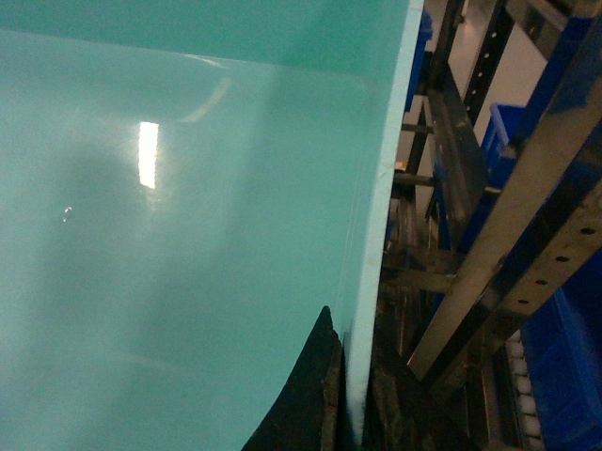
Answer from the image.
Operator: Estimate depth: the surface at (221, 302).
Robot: 17.7cm from the camera.
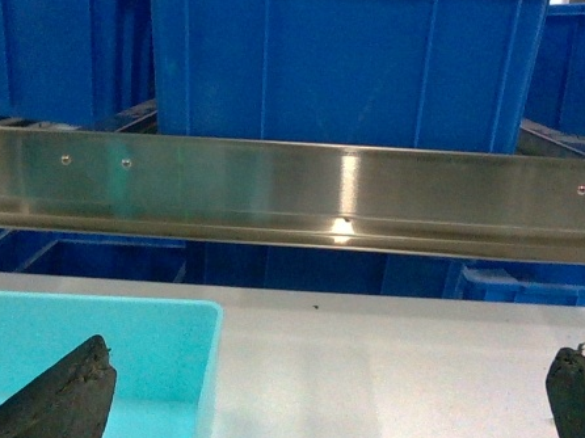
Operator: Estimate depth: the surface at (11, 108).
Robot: 63.1cm from the camera.
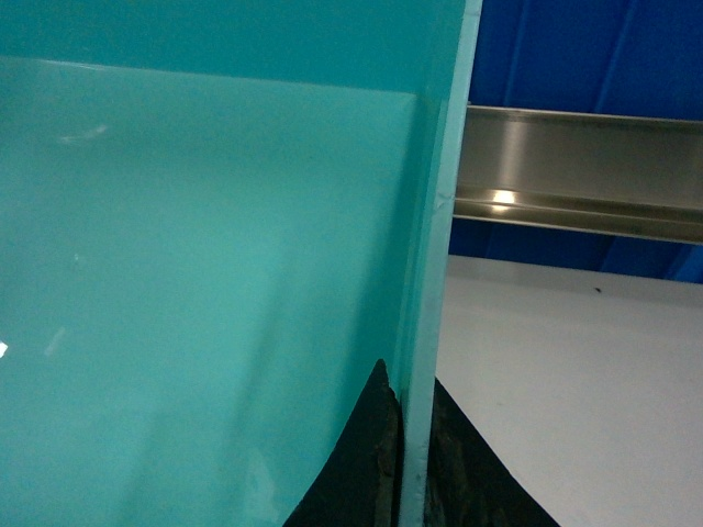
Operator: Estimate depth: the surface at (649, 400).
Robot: 35.9cm from the camera.
